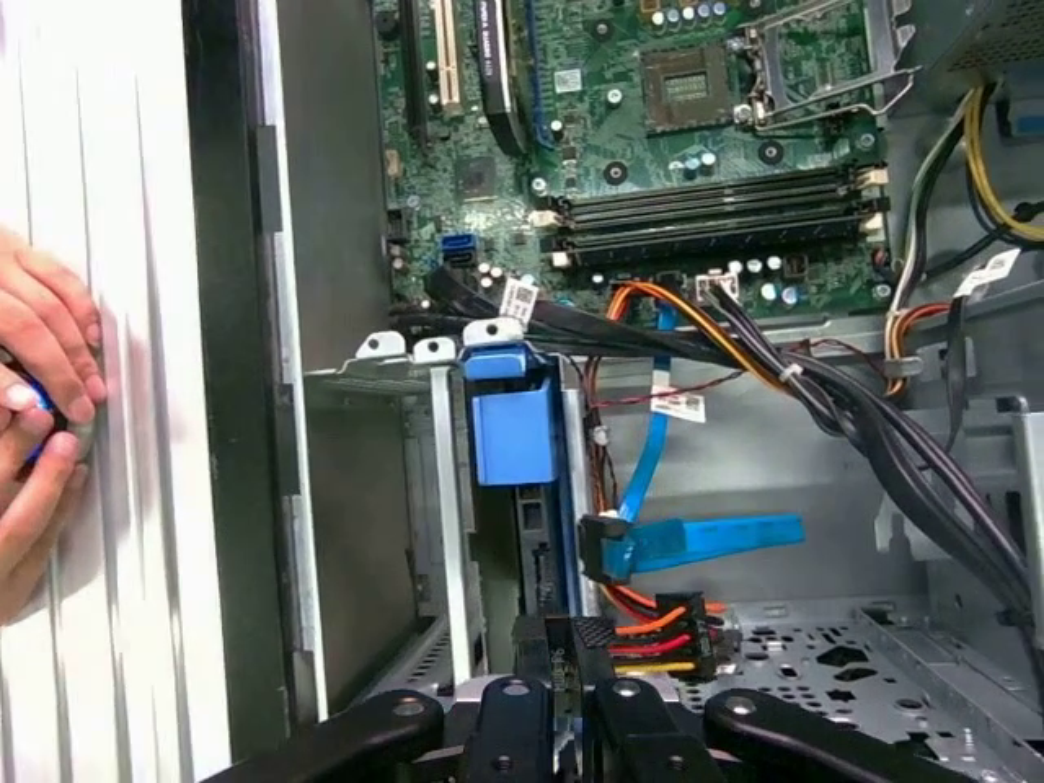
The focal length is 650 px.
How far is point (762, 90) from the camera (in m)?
0.308
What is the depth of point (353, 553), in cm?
26.1
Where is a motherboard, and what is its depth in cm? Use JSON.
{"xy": [581, 145], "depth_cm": 32.6}
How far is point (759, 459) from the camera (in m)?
0.327
